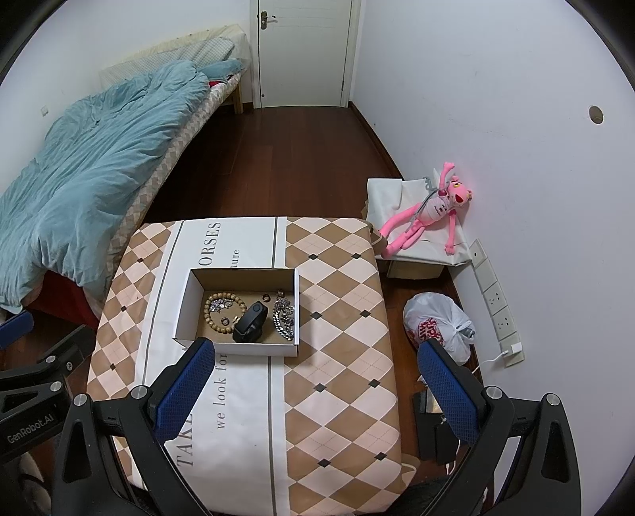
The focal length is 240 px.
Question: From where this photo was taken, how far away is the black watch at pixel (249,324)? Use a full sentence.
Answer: The distance from the camera to the black watch at pixel (249,324) comes out to 33.7 centimetres.

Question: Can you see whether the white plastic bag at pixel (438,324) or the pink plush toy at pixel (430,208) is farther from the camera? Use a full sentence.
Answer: From the camera's viewpoint, the farther of the white plastic bag at pixel (438,324) and the pink plush toy at pixel (430,208) is the pink plush toy.

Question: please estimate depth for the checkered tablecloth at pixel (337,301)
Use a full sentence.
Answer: The checkered tablecloth at pixel (337,301) sits 42.2 centimetres from the camera.

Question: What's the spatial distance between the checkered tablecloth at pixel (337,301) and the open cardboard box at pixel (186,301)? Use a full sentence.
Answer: The open cardboard box at pixel (186,301) lies at a distance from the checkered tablecloth at pixel (337,301) of about 25.3 centimetres.

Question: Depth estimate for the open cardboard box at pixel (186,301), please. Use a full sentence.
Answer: The estimated depth of the open cardboard box at pixel (186,301) from the camera is 34.2 centimetres.

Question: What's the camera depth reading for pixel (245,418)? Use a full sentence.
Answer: From the viewpoint of this photo, pixel (245,418) is 30.5 centimetres away.

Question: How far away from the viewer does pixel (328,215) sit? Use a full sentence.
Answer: As far as I can tell, pixel (328,215) is 117.6 centimetres from the camera.

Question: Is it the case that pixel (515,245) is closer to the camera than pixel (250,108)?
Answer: Yes

